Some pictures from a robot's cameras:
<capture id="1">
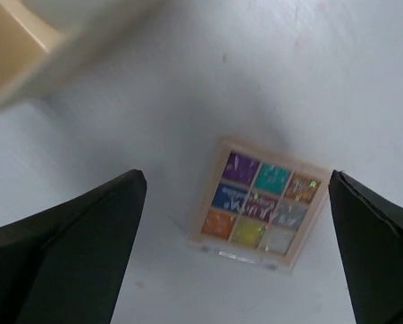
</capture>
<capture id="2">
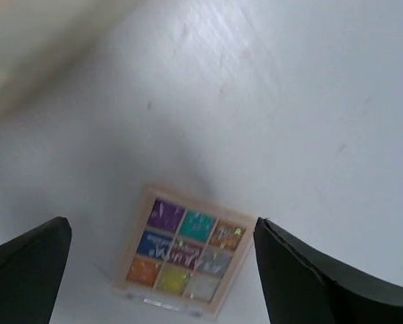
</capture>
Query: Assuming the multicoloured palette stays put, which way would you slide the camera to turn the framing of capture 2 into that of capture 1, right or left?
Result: left
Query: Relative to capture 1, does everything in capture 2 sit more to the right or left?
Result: left
